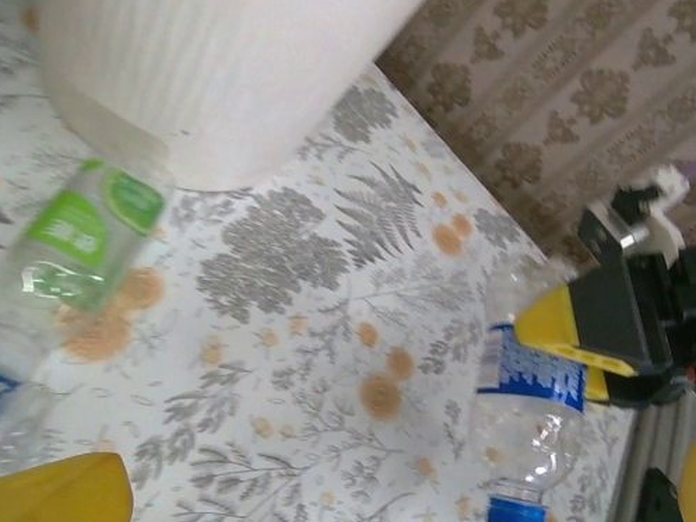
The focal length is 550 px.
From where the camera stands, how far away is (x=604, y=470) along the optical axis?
54.3 cm

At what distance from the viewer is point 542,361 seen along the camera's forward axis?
28.9cm

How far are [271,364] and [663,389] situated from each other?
26.4 centimetres

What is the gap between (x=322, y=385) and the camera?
16.74 inches

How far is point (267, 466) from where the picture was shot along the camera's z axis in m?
0.37

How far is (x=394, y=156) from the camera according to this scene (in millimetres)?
622

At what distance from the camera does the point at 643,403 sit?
0.31 m

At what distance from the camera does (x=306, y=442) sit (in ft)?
1.29

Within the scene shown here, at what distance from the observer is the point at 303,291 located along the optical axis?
46.2 cm

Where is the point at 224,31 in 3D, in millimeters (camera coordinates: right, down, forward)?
(-70, -131, 321)

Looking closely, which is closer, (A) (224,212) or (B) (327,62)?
(B) (327,62)

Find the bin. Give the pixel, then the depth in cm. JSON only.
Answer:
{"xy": [218, 66], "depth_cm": 34.2}

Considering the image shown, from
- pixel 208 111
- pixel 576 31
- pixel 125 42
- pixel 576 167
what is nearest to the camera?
pixel 125 42

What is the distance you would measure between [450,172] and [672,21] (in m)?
0.28

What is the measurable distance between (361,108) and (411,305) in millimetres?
253

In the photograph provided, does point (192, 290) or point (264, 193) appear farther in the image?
point (264, 193)

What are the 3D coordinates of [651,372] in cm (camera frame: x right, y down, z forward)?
(15.6, 5.7, 26.5)

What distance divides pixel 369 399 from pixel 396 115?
0.37 meters
